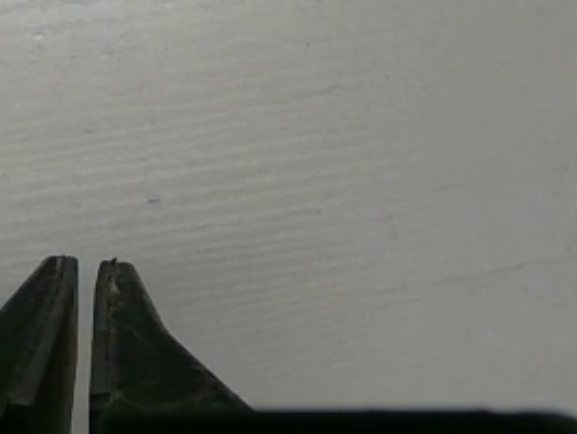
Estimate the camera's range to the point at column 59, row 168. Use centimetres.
Around 23.2 centimetres.
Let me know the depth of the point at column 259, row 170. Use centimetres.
Around 24.6 centimetres.
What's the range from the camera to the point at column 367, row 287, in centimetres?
Around 26.0 centimetres.
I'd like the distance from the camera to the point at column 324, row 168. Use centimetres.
Around 25.1 centimetres.
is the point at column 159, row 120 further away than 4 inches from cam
Yep.
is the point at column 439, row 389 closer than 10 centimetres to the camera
Nope.
